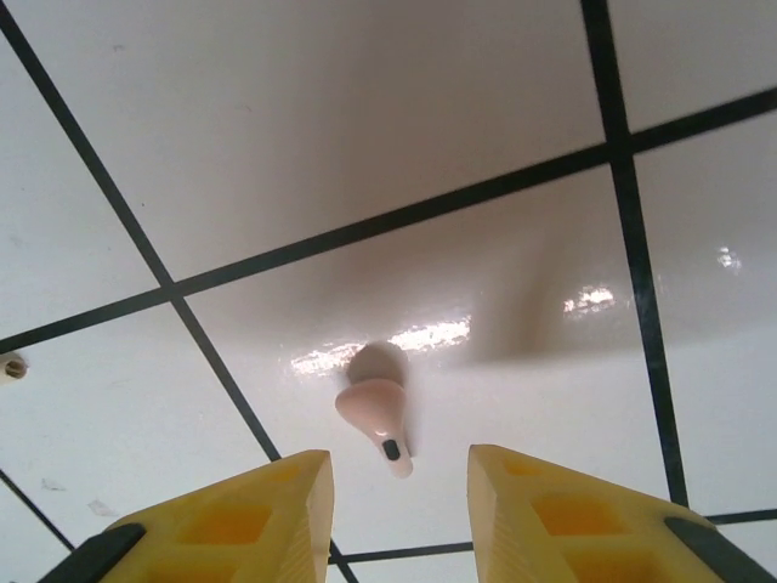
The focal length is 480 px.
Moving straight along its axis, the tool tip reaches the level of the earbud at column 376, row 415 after 1.9 centimeters.
